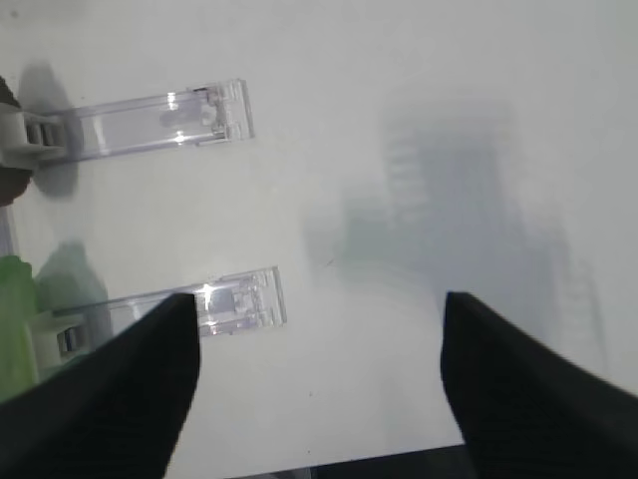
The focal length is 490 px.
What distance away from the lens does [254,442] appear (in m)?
0.324

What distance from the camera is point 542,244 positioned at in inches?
12.75

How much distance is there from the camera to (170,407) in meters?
0.102

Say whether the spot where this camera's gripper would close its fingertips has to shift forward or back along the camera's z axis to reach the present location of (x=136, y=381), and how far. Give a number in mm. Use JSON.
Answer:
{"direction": "back", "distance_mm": 38}

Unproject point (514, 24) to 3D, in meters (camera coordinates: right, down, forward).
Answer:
(0.125, -0.129, 0.317)

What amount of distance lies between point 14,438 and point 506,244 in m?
0.308

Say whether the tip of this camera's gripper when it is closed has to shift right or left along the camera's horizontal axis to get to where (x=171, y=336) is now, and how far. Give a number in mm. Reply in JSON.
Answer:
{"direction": "left", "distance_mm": 31}

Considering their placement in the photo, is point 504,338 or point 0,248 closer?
point 504,338

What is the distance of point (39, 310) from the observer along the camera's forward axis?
293 mm

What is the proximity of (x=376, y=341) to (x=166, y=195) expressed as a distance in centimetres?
16.9

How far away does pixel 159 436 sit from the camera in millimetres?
96

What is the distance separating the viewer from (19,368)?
0.262 metres

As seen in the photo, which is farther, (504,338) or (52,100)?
(52,100)

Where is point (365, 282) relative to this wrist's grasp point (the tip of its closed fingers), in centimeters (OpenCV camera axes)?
(2.9, 1.4, 20.1)

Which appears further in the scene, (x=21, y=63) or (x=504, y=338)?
(x=21, y=63)

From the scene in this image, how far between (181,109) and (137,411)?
26.3cm

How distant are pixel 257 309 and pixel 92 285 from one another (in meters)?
0.109

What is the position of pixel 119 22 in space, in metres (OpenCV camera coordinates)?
(-0.130, -0.129, 0.315)

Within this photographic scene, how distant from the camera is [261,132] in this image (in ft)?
1.046

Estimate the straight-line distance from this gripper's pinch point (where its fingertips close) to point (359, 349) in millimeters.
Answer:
211

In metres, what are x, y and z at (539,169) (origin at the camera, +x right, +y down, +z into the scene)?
(0.143, -0.036, 0.322)

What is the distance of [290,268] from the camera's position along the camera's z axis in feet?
1.057

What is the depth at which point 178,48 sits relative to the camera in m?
0.316

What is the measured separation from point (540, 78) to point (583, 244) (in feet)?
0.370
